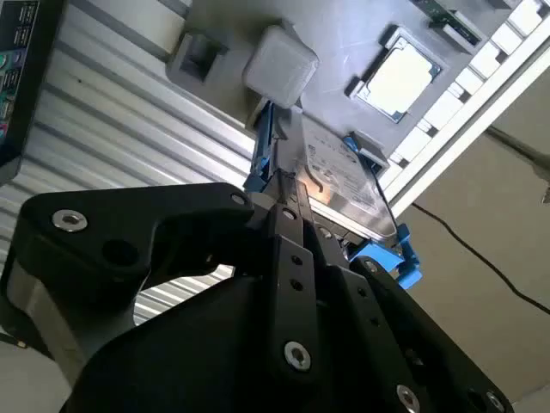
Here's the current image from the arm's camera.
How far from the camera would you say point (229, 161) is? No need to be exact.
34 cm
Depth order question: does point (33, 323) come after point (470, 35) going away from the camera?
nope
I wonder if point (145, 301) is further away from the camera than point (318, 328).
yep
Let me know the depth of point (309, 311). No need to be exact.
7 cm
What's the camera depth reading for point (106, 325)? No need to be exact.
7 cm
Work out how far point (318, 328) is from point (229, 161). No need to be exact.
28 cm
